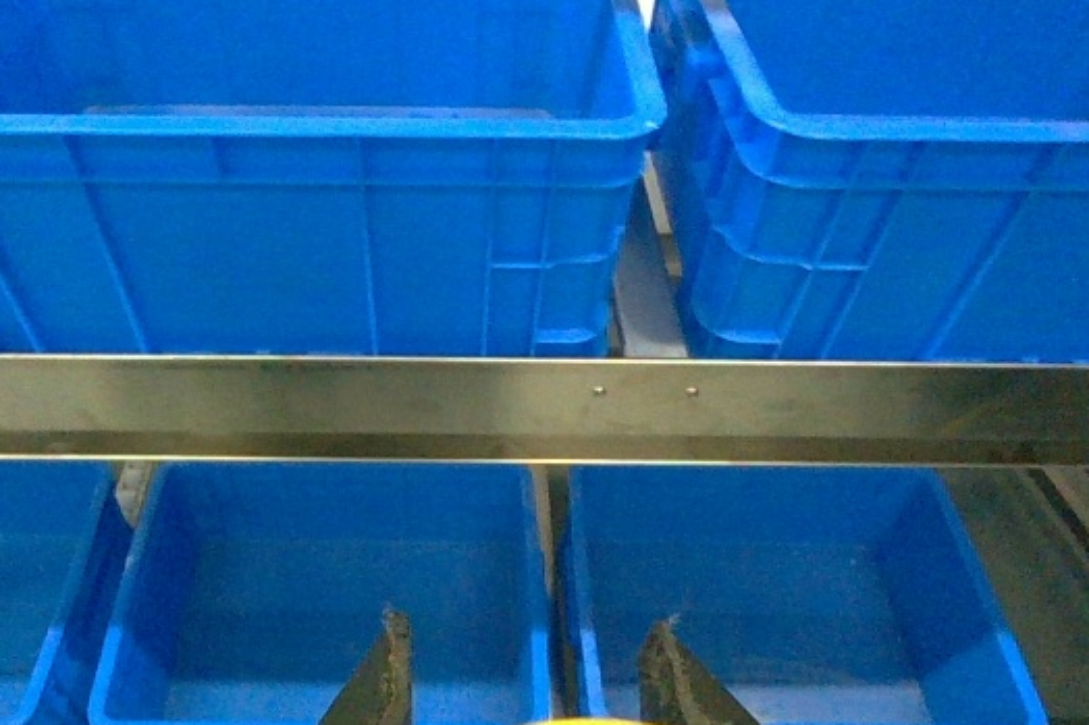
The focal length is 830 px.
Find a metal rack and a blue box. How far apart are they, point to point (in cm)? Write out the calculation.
Metal rack: at (52, 408), depth ≈ 50.4 cm
Blue box: at (229, 570), depth ≈ 99.3 cm
Difference in the image plane ≈ 15.8 cm
Depth difference = 99.3 - 50.4 = 48.9 cm
Total distance = √(difference in the image plane² + depth difference²) = √(15.8² + 48.9²) = 51.4 cm
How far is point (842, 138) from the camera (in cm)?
36.3
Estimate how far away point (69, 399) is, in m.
0.498
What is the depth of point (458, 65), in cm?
64.4
